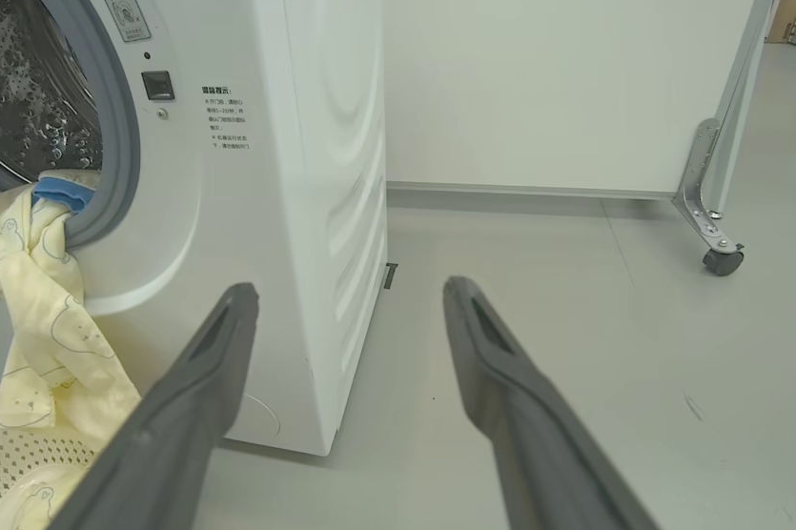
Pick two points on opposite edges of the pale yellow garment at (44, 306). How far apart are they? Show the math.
Real size ≈ 25.6 cm
Endpoints: (21, 187), (67, 420)
Apparent size = √((67 − 21)² + (420 − 187)²) = 237 px
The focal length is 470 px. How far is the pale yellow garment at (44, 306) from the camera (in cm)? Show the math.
Depth = focal length × real size ÷ apparent size = 470 × 25.6 ÷ 237 = 50.8 cm
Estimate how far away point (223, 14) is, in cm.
30.1
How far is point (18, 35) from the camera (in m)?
0.620
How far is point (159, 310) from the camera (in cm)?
47.9
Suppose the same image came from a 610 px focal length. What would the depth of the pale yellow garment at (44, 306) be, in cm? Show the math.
Depth = focal length × real size ÷ apparent size = 610 × 25.6 ÷ 237 = 65.9 cm
